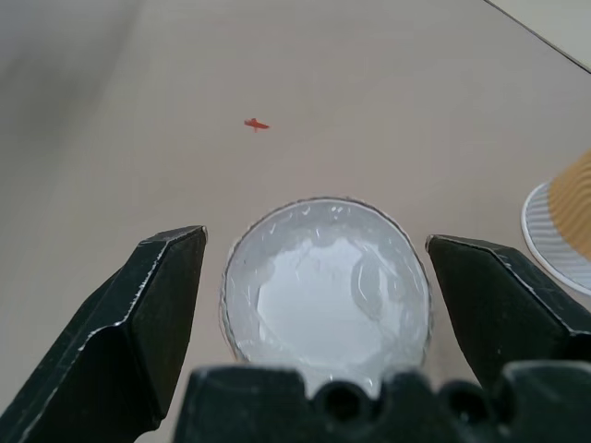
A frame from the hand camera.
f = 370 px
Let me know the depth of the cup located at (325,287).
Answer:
About 3.9 in
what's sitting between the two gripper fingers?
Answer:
it's a round, shiny white container that looks like a bowl.
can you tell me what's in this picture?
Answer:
a dark gripper is positioned around a round white container on a pale surface, with a small red mark beyond it and a ribbed orange and white object at the right edge.
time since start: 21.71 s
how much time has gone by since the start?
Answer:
21.71 s have gone by since the start.
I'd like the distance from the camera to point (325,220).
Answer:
About 4.2 in
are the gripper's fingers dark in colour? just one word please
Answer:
yes
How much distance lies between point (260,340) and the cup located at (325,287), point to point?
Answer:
About 0.9 in
